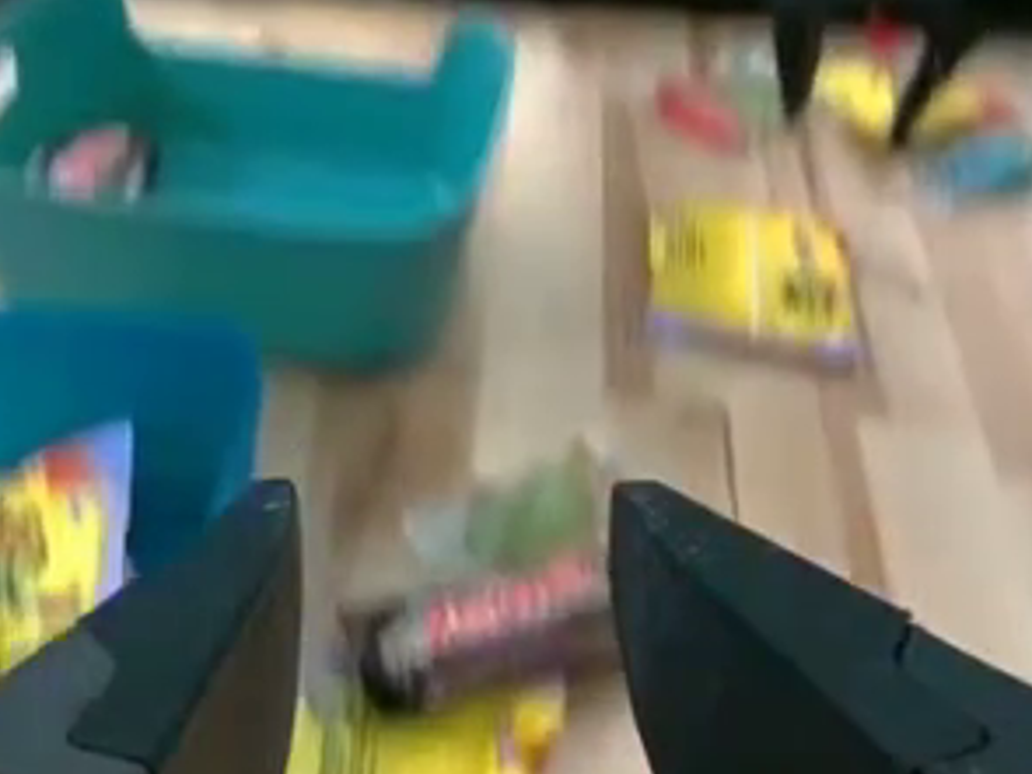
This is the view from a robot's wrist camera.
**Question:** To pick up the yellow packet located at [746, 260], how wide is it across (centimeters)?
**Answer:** 7.6cm.

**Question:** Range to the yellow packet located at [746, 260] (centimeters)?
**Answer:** 44.6cm.

